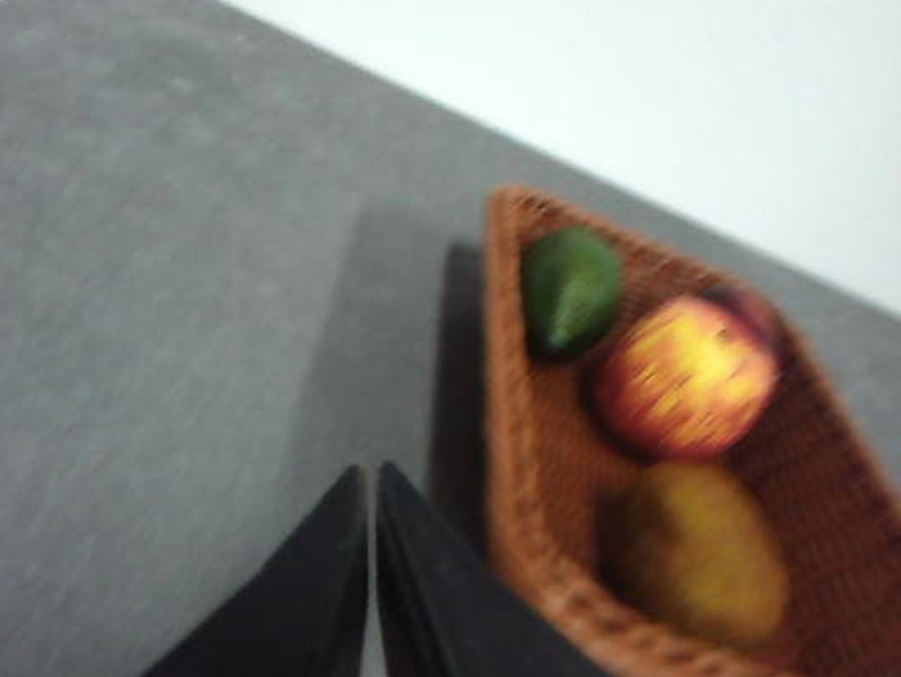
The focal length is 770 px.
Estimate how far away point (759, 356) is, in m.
0.345
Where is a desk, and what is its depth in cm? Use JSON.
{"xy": [73, 319], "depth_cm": 30.2}
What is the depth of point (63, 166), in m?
0.384
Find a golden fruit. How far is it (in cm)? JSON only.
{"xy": [698, 555], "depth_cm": 26.3}
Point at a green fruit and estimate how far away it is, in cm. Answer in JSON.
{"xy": [572, 288], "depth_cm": 37.7}
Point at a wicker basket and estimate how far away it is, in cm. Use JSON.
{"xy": [516, 403], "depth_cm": 27.2}
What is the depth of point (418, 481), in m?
0.307
